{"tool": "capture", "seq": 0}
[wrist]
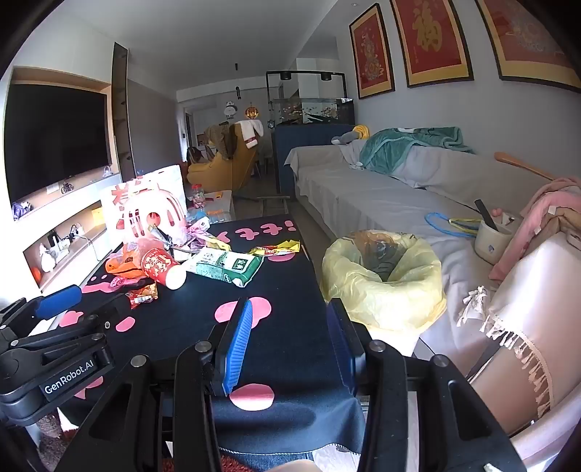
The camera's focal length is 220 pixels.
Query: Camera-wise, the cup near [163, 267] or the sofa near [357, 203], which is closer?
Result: The cup.
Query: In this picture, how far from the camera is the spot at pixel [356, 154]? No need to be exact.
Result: 2060 mm.
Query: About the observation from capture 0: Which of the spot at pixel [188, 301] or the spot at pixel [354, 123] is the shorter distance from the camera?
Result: The spot at pixel [188, 301].
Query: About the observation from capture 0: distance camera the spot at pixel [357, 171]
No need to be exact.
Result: 1702 mm.
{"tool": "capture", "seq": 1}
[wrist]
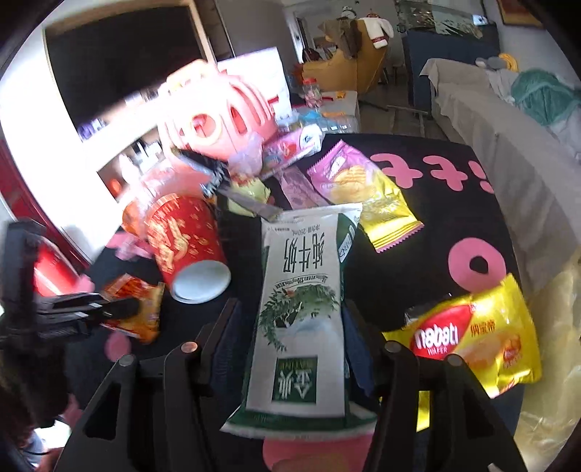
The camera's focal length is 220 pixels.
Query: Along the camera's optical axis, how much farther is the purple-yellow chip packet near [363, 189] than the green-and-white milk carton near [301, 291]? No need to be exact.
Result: 64 mm.
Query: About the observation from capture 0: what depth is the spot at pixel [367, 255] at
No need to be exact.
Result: 479 mm.
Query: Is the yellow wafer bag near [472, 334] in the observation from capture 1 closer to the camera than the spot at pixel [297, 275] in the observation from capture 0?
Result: Yes.
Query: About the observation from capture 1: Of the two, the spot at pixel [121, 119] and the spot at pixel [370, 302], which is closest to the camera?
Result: The spot at pixel [370, 302].
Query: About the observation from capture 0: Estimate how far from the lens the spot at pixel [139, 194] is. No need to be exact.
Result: 510 mm.
